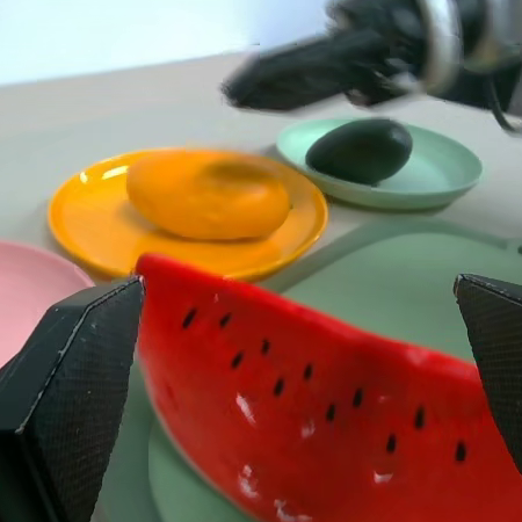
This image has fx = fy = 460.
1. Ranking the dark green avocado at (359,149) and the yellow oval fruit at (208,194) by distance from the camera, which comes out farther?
The dark green avocado.
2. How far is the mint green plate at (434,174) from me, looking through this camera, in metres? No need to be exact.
Around 0.43 metres.
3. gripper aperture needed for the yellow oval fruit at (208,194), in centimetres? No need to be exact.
Around 6 centimetres.
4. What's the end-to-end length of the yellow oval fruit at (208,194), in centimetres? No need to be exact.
Around 11 centimetres.
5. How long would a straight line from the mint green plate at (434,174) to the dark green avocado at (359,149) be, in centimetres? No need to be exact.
Around 9 centimetres.
